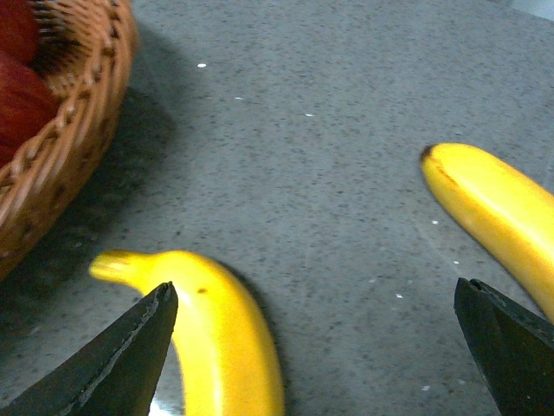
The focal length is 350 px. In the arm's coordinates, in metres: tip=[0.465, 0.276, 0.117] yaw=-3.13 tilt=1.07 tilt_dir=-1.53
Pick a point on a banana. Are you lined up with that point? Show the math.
Banana: pixel (222, 338)
Spot straight below the gripper: (299, 345)
Gap right in the picture ~ -0.032 m
Gap up in the picture ~ -0.005 m (measured in the arm's xy plane; from this camera angle, the point appears above the landing spot)
Picture right, in the arm's axes = (cos(yaw), sin(yaw)) = (cos(-3.13), sin(-3.13)) = (-1.000, -0.012)
Picture up, in the arm's axes = (-sin(yaw), cos(yaw)) = (0.012, -1.000)
Move = gap right * picture right + gap up * picture up = -0.032 * (-1.000, -0.012) + (-0.005) * (0.012, -1.000) = (0.032, 0.005) m
New position = tip + move = (0.465, 0.276) + (0.032, 0.005) = (0.497, 0.281) m
Distance to move = sqrt(0.032**2 + 0.005**2) = 0.032 m
Lined up (within 0.02 m)? 0.032 >= 0.02, so no
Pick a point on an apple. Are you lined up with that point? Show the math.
Apple: pixel (18, 26)
Spot straight below the gripper: (299, 345)
Gap right in the picture ~ -0.165 m
Gap up in the picture ~ 0.164 m
Picture right, in the arm's axes = (cos(yaw), sin(yaw)) = (cos(-3.13), sin(-3.13)) = (-1.000, -0.012)
Picture up, in the arm's axes = (-sin(yaw), cos(yaw)) = (0.012, -1.000)
Move = gap right * picture right + gap up * picture up = -0.165 * (-1.000, -0.012) + 0.164 * (0.012, -1.000) = (0.167, -0.162) m
New position = tip + move = (0.465, 0.276) + (0.167, -0.162) = (0.632, 0.114) m
Distance to move = sqrt(0.167**2 + (-0.162)**2) = 0.233 m
Lined up (within 0.02 m)? 0.233 >= 0.02, so no
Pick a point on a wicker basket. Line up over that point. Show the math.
Wicker basket: pixel (83, 35)
Spot straight below the gripper: (299, 345)
Gap right in the picture ~ -0.142 m
Gap up in the picture ~ 0.185 m
Picture right, in the arm's axes = (cos(yaw), sin(yaw)) = (cos(-3.13), sin(-3.13)) = (-1.000, -0.012)
Picture up, in the arm's axes = (-sin(yaw), cos(yaw)) = (0.012, -1.000)
Move = gap right * picture right + gap up * picture up = -0.142 * (-1.000, -0.012) + 0.185 * (0.012, -1.000) = (0.144, -0.183) m
New position = tip + move = (0.465, 0.276) + (0.144, -0.183) = (0.609, 0.093) m
Distance to move = sqrt(0.144**2 + (-0.183)**2) = 0.233 m
Lined up before the move (within 0.02 m)? 0.233 >= 0.02, so no
